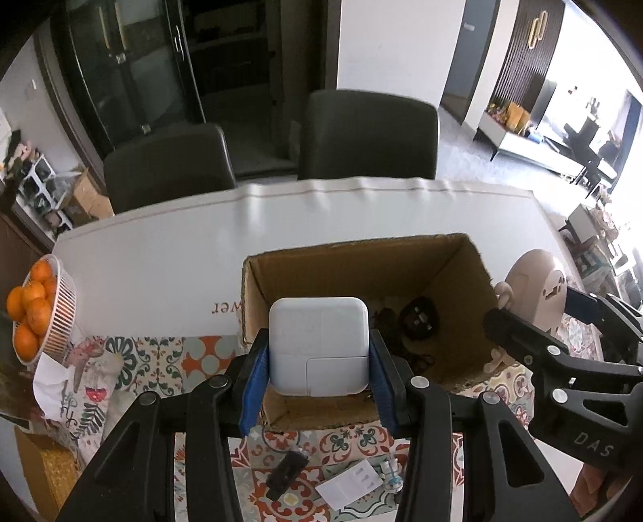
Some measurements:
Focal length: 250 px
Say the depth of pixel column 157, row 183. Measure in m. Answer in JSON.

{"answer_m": 0.47}

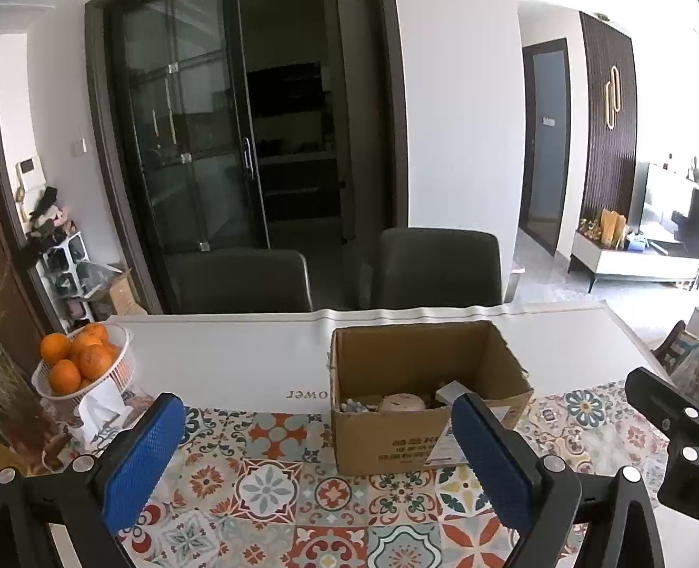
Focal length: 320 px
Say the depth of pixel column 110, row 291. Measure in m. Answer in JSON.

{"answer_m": 1.47}

